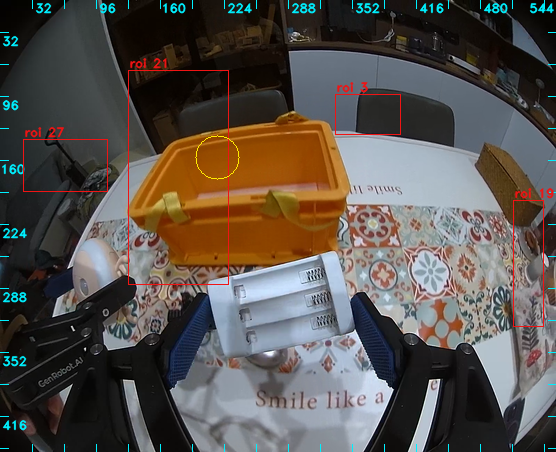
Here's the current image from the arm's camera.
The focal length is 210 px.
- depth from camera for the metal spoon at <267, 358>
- 23.6 cm
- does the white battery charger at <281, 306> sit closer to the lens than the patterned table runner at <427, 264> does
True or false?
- True
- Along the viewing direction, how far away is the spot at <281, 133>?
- 33.0 cm
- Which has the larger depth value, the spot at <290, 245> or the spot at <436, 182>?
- The spot at <436, 182>
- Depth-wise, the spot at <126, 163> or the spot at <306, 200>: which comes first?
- The spot at <306, 200>
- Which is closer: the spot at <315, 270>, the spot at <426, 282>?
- The spot at <315, 270>
